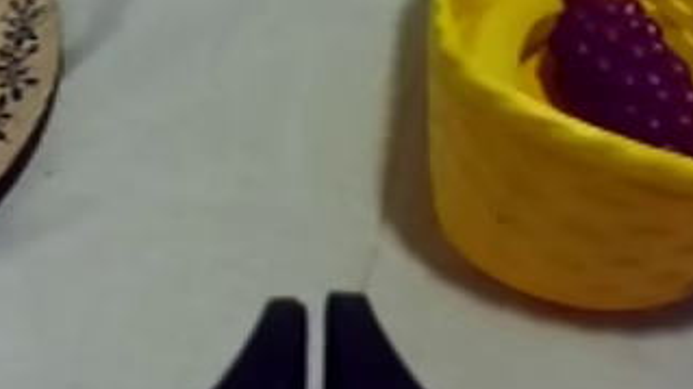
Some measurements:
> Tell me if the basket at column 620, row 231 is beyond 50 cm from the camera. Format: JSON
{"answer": false}
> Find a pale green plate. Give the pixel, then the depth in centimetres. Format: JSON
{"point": null, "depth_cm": null}
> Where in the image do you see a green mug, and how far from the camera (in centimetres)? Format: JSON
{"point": null, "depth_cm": null}
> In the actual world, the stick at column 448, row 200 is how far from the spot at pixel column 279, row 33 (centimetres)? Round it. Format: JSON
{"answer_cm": null}
